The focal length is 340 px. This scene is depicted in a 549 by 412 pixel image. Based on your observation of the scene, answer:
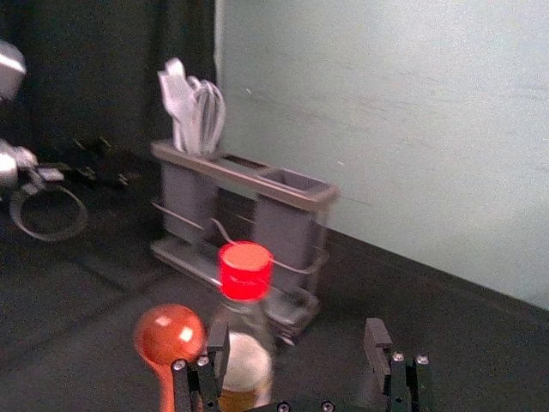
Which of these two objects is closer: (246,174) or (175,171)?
(246,174)

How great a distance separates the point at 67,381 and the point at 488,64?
832mm

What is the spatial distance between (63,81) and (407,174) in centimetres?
84.7

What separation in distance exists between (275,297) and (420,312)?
190 mm

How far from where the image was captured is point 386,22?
735 mm

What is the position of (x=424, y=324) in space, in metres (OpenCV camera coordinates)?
(0.185, 0.146, 0.414)

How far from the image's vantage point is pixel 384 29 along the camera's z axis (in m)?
0.741

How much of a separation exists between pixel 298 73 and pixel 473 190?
50.8 centimetres

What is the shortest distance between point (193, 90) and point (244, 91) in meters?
0.637

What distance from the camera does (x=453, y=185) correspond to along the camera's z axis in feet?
2.492

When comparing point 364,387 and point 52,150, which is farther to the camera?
point 52,150

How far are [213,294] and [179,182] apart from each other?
0.146m

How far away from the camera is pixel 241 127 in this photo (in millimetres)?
1031

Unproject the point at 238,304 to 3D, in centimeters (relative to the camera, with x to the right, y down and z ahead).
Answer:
(-2.0, 5.5, 18.9)

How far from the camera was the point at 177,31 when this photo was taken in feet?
2.980

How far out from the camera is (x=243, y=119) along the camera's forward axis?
1021 millimetres

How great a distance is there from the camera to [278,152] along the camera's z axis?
98.6 centimetres

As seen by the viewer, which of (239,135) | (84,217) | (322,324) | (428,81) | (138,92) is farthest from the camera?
(239,135)

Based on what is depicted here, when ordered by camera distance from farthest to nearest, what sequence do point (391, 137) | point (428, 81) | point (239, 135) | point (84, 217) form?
point (239, 135) > point (391, 137) > point (428, 81) > point (84, 217)

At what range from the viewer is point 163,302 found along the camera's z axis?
1.315 feet

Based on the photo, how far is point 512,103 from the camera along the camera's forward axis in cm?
65.8

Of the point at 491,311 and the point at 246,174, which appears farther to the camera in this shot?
the point at 491,311

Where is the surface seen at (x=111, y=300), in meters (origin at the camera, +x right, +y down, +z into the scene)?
(-0.190, 0.110, 0.392)
